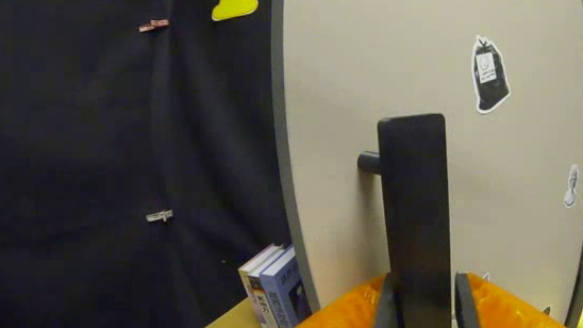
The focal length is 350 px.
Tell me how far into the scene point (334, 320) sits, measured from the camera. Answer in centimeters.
roughly 11.0 cm
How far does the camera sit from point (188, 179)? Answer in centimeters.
roughly 116.9 cm
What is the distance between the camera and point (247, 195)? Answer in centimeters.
roughly 110.8 cm
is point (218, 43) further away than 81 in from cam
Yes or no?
no
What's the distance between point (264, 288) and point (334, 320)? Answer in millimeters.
roughly 607 mm
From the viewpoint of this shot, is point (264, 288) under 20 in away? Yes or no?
no
